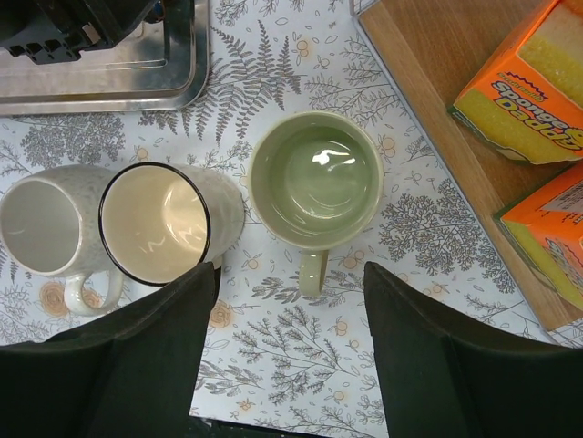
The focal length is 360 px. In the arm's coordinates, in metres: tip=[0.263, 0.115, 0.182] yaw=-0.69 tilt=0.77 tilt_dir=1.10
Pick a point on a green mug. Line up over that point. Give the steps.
Green mug: pixel (316, 172)
Spot straight below the gripper: (321, 232)
Gap right in the image ~ -0.012 m
Gap up in the image ~ 0.042 m
Image right, in the arm's axes = (cos(yaw), sin(yaw)) = (cos(-0.69), sin(-0.69)) = (0.771, -0.637)
Image up, in the arm's axes = (-sin(yaw), cos(yaw)) = (0.637, 0.771)
Move = gap right * image right + gap up * image up = -0.012 * (0.771, -0.637) + 0.042 * (0.637, 0.771) = (0.018, 0.040) m
Target = tip + move = (0.263, 0.115) + (0.018, 0.040) = (0.281, 0.155) m
Distance to move = sqrt(0.018**2 + 0.040**2) = 0.044 m
Already lined up (within 0.02 m)? 0.044 >= 0.02, so no
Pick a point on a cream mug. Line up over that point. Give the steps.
Cream mug: pixel (49, 232)
Spot straight below the gripper: (321, 232)
Gap right in the image ~ -0.224 m
Gap up in the image ~ -0.006 m
Image right, in the arm's axes = (cos(yaw), sin(yaw)) = (cos(-0.69), sin(-0.69)) = (0.771, -0.637)
Image up, in the arm's axes = (-sin(yaw), cos(yaw)) = (0.637, 0.771)
Move = gap right * image right + gap up * image up = -0.224 * (0.771, -0.637) + (-0.006) * (0.637, 0.771) = (-0.177, 0.138) m
Target = tip + move = (0.263, 0.115) + (-0.177, 0.138) = (0.086, 0.253) m
Distance to move = sqrt((-0.177)**2 + 0.138**2) = 0.224 m
Already lined up (within 0.02 m)? 0.224 >= 0.02, so no
